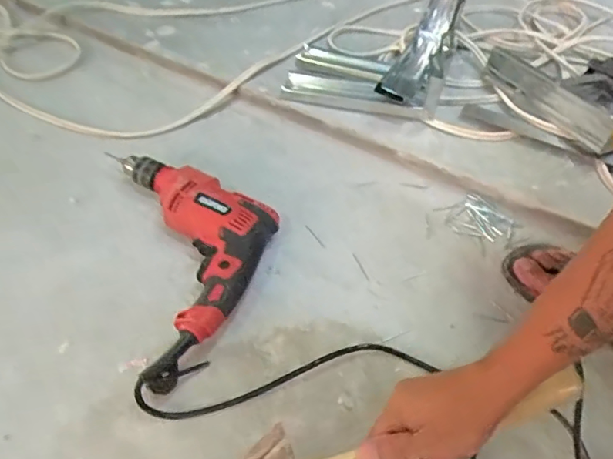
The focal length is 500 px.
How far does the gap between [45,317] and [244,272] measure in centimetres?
22.5

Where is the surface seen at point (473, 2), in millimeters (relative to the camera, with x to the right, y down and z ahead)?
(330, -450, 994)

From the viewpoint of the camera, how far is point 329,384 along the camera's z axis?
0.527 m

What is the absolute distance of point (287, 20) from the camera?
95.9 centimetres

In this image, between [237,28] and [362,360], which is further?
[237,28]

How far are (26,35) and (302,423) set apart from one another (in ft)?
2.535

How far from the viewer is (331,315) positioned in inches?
23.01

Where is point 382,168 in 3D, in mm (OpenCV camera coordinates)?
(111, -89, 727)

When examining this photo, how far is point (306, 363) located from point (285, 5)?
2.334 feet

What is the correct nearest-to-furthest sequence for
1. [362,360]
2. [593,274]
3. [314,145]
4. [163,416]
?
[593,274]
[163,416]
[362,360]
[314,145]

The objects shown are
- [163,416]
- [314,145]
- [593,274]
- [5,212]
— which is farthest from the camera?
[314,145]

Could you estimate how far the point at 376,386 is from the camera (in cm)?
53.1

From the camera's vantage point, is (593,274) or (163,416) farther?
(163,416)

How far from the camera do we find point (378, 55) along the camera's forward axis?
839mm

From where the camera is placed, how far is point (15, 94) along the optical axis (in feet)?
2.565

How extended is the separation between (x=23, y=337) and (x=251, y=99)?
0.456 meters

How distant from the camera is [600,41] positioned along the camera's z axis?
93.2cm

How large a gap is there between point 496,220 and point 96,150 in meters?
0.572

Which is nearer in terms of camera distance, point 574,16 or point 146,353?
point 146,353

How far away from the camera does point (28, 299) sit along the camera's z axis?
56.4cm

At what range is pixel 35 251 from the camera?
602 mm

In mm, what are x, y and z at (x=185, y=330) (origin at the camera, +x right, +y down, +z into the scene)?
(-123, 103, 509)

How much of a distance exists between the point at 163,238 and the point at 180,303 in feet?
0.306
